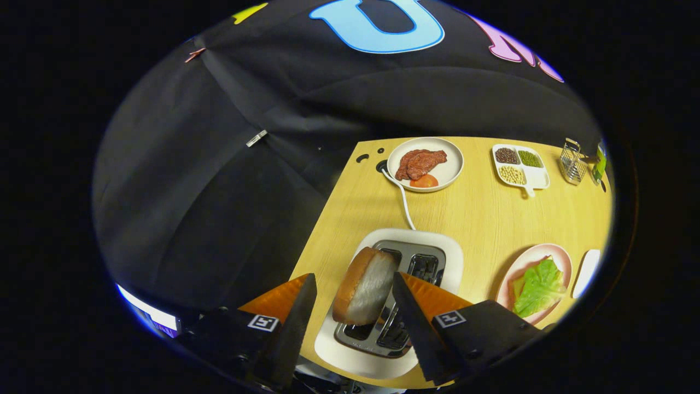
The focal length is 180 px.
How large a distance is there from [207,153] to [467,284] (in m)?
0.866

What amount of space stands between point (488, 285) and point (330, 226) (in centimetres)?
39.2

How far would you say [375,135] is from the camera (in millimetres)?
630

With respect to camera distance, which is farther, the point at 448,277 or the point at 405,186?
the point at 405,186

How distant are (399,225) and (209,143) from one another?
0.724 meters

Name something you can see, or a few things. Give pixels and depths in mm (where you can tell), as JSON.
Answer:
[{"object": "pale green lettuce leaf", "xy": [539, 287]}, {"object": "round pink plate", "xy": [525, 262]}, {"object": "tomato slice", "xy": [424, 181], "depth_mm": 408}, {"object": "white two-slot toaster", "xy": [404, 256], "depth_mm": 168}, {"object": "light wooden table", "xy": [480, 213], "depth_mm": 307}, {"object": "small wire rack", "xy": [572, 161]}]

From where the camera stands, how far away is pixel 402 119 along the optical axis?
51.7cm

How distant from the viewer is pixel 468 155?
0.406 meters

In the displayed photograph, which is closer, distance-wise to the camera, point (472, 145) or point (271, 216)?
point (472, 145)

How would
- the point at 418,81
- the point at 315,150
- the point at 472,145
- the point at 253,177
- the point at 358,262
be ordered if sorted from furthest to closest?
the point at 315,150
the point at 253,177
the point at 472,145
the point at 418,81
the point at 358,262

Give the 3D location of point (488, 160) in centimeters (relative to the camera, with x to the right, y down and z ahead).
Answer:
(35.8, -13.5, 36.8)

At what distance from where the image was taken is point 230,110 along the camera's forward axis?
508mm

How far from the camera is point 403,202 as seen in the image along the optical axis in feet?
1.210

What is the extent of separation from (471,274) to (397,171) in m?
0.334

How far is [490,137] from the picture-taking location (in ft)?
1.388

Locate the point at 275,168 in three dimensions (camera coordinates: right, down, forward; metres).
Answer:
(-0.354, -0.181, 0.734)

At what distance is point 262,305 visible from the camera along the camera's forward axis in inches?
3.26

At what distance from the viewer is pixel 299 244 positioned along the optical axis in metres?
0.841
